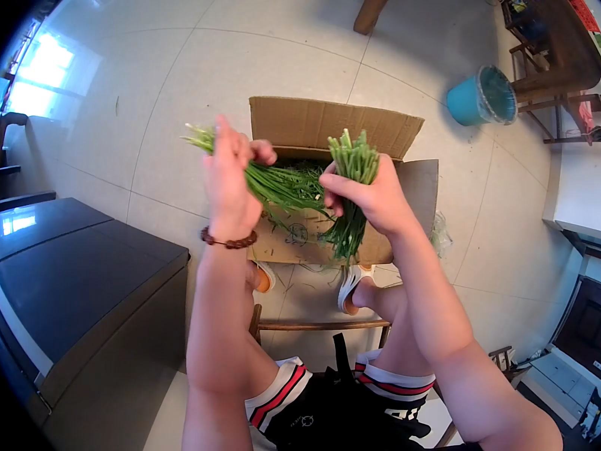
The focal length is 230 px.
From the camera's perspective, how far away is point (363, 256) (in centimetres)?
54.2

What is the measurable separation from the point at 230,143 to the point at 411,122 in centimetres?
38.4

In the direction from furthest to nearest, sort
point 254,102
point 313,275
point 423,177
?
point 313,275, point 423,177, point 254,102

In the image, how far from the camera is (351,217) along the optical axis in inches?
11.48

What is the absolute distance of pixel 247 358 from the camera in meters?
0.30

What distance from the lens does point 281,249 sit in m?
0.55

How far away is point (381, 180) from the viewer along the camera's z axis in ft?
0.81

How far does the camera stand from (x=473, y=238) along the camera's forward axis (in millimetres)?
904

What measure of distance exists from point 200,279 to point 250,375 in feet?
0.58

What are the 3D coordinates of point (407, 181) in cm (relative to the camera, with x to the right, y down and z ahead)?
(26.4, -10.8, 52.1)

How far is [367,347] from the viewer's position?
40.45 inches

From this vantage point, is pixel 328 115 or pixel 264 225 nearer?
pixel 328 115

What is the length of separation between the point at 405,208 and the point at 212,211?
0.22 meters

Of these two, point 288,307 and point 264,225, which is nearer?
point 264,225

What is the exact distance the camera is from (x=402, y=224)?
0.25 m

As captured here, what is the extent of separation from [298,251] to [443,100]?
91.0cm

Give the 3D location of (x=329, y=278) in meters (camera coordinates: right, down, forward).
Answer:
(0.113, 0.214, 0.912)

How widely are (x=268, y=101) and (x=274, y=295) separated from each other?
0.74 meters

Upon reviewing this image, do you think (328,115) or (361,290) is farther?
(361,290)

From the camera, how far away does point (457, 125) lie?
0.79 metres

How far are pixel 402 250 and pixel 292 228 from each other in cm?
30.7

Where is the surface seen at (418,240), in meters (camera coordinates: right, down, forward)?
(0.148, 0.020, 0.262)

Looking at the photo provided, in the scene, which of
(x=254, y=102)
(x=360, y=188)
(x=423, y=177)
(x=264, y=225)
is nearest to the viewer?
(x=360, y=188)
